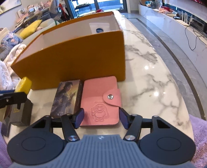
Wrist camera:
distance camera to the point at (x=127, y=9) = 202.3 cm
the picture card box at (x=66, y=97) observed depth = 19.1 cm
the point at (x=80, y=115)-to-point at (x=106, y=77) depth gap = 8.7 cm
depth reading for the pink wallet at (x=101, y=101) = 17.4 cm
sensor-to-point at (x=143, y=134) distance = 13.8 cm
